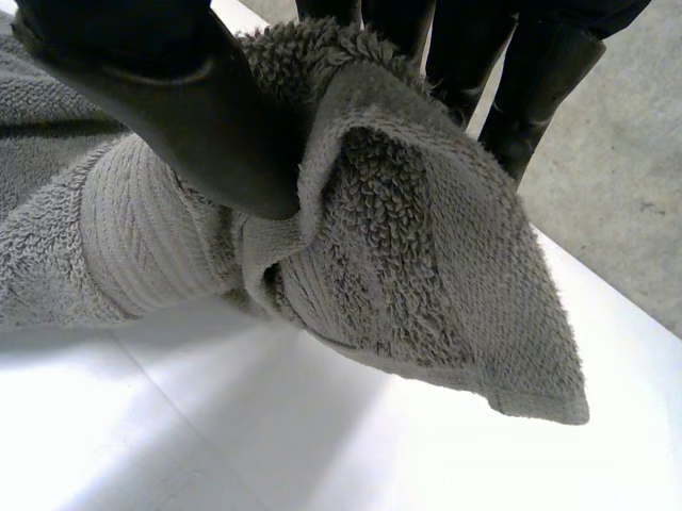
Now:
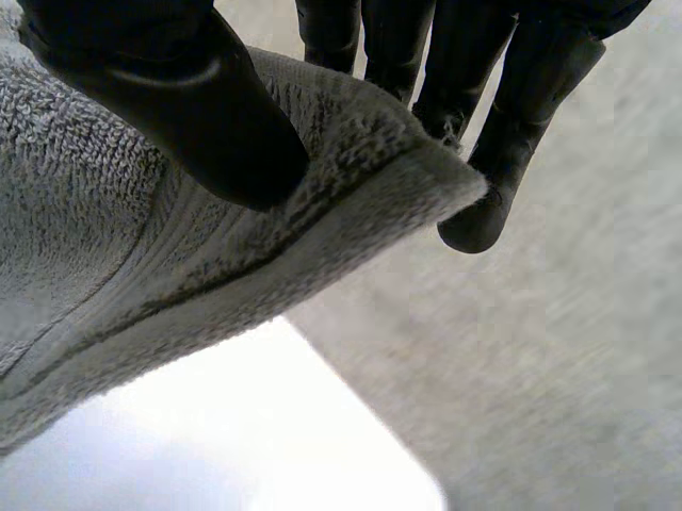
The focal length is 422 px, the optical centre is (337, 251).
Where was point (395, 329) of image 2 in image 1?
[652, 171]
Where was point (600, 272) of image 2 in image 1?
out of view
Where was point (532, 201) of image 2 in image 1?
out of view
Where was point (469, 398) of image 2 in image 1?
out of view
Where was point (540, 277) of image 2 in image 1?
out of view
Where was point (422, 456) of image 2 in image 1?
out of view
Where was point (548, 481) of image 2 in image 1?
out of view
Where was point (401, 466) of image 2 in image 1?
[673, 350]
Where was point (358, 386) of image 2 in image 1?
[591, 258]
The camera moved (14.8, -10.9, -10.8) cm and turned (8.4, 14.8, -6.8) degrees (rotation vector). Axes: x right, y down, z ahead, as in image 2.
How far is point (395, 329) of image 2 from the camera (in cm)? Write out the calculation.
Same point in image 1: (652, 171)
Lens distortion: small
Corrected for the turn = (652, 171) rotated by (-8.4, -14.8, 6.8) degrees = (508, 267)
Shift in x = 508 - 395 = 113 px
Pixels from centre = 508 - 337 = 171 px
Depth = (focal length * move right - pixels from centre * move ahead) / shift = (422 * 14.8 - 171 * (-10.8)) / 113 = (6245.6 - (-1846.8)) / 113 = 8092.4 / 113 = 71.6 cm
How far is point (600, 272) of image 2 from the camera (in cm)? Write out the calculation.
Same point in image 1: out of view, so can't triangulate
Depth by eye ~ 58.6 cm
